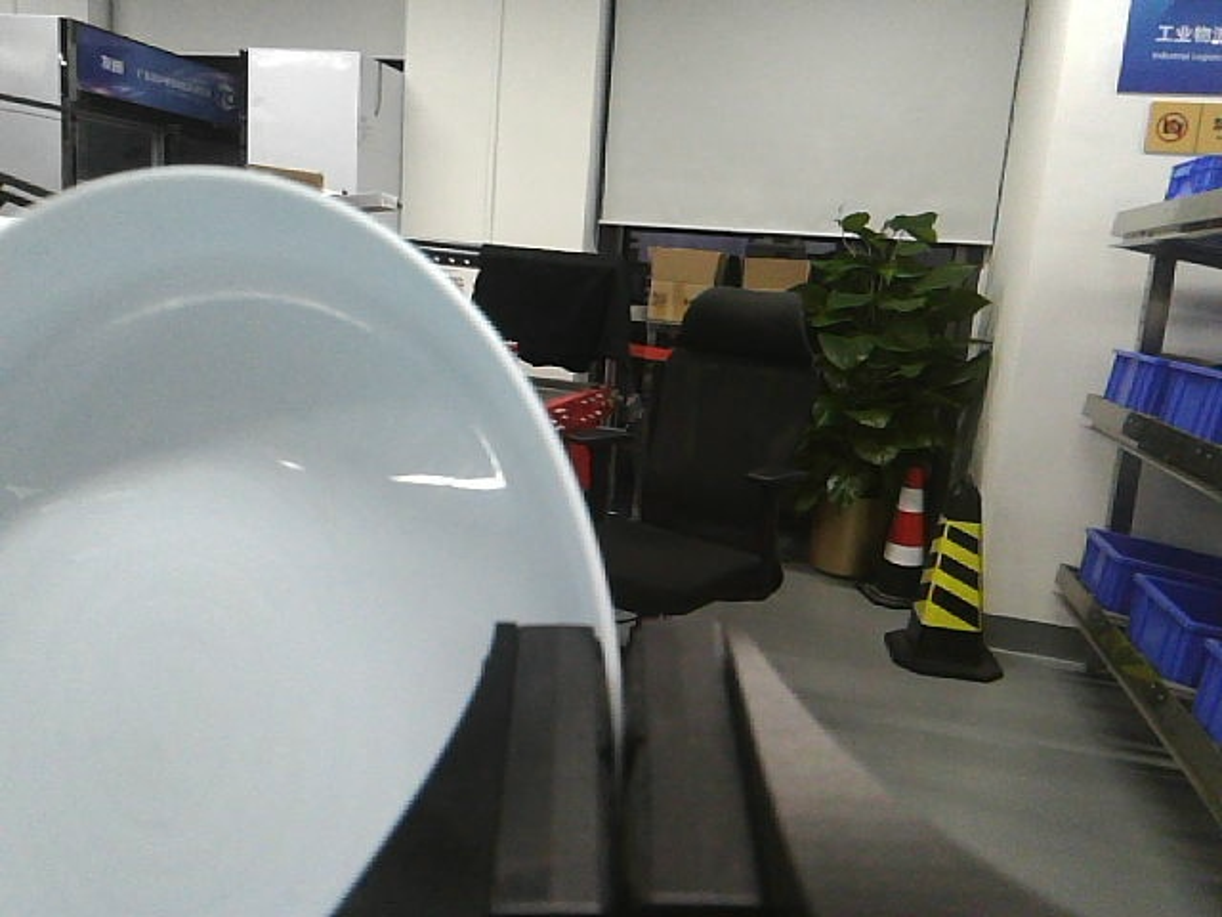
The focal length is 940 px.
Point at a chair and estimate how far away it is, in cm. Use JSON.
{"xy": [705, 459], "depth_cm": 243.7}
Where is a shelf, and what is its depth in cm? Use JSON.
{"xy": [1158, 323], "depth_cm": 247.8}
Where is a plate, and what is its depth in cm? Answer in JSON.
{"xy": [249, 572], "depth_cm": 16.3}
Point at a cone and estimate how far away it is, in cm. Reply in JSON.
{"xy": [949, 593], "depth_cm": 270.9}
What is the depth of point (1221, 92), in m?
2.43
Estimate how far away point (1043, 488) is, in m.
2.76
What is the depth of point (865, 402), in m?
3.15
